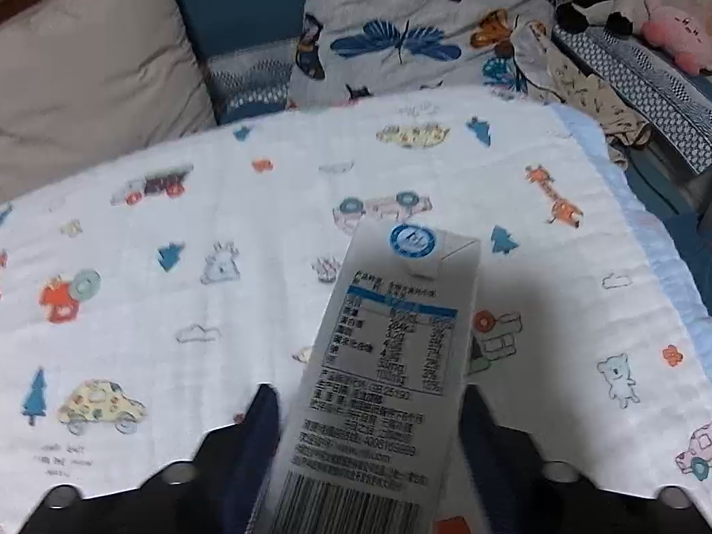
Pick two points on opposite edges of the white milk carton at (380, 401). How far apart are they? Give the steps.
Actual span ≈ 4.0 cm
Endpoints: (302, 380), (457, 423)
Span in the image = √((457 − 302)² + (423 − 380)²) = 161 px
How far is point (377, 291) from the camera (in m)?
0.119
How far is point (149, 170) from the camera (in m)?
0.251
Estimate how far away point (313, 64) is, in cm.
76.6
